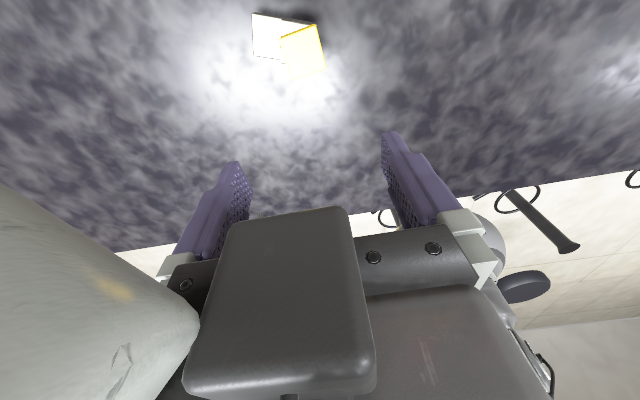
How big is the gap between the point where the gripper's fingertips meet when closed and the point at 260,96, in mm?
300

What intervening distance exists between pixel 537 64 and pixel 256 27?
1.512ft

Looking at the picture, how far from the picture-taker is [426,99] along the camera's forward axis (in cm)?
41.0

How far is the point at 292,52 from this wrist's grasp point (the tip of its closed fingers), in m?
0.214

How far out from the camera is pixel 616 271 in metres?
2.759

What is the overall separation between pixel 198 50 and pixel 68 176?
41.8 centimetres

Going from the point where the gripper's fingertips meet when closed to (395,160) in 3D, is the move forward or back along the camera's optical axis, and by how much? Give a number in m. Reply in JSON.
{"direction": "back", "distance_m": 0.037}

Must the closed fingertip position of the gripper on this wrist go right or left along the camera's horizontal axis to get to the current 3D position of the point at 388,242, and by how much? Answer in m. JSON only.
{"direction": "right", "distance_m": 0.027}

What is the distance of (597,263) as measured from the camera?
2605 mm

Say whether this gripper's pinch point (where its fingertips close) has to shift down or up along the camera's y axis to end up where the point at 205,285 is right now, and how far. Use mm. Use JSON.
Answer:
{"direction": "down", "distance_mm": 52}

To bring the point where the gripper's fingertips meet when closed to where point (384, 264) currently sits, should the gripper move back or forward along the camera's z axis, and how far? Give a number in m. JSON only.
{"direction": "back", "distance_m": 0.090}

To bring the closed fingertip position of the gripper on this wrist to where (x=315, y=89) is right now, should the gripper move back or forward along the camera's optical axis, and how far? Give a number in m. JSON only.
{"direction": "forward", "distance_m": 0.233}

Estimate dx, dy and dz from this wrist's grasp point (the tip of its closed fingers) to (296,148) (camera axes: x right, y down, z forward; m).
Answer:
(-0.043, -0.081, 0.307)

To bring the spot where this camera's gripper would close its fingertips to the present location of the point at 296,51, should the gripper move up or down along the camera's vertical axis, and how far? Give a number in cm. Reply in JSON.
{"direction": "up", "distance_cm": 16.6}

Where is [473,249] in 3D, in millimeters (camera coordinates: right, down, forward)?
(51, 17, 75)

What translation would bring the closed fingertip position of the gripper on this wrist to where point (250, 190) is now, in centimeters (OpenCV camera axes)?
(-4.5, 1.8, 0.6)

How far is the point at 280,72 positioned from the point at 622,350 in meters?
6.643

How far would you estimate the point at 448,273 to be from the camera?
61 mm

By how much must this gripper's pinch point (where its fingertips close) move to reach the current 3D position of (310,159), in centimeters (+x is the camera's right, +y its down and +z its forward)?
(-1.5, -6.2, 32.6)

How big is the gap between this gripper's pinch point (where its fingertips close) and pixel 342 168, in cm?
35.3
